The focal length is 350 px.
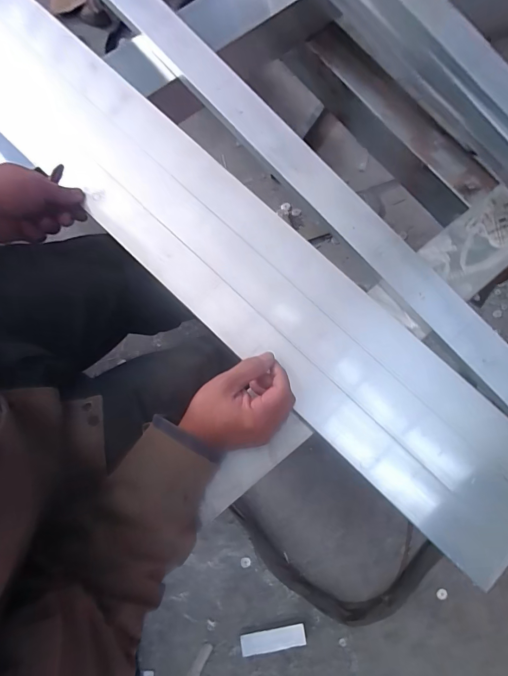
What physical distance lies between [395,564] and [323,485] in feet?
0.929

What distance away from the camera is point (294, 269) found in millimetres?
490

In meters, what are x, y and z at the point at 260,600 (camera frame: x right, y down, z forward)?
(0.022, 0.705, 0.843)

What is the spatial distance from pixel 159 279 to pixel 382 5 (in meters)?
0.578

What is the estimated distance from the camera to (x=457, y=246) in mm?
498

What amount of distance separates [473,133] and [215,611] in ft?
3.984

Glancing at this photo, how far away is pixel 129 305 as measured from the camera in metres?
0.603

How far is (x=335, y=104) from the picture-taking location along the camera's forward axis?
0.813 metres

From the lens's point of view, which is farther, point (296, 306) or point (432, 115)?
point (432, 115)

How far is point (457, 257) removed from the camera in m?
0.492

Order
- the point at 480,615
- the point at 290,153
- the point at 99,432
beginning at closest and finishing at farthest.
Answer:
1. the point at 99,432
2. the point at 290,153
3. the point at 480,615

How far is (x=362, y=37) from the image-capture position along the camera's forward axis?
0.701m

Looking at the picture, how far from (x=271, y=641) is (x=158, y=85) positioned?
120.6 cm

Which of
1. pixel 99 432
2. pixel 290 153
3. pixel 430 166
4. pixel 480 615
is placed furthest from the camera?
pixel 480 615

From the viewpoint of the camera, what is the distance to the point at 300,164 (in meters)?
0.544

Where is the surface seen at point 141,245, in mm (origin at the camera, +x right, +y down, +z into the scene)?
(-144, -114, 524)

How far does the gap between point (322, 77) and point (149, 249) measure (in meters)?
0.559

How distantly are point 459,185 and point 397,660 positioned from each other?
111.2 cm

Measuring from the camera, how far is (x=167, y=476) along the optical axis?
37.2 cm

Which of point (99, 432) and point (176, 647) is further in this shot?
point (176, 647)

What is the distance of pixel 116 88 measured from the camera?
2.086 ft

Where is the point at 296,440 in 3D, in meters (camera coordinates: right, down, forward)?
(0.058, 0.140, 0.436)
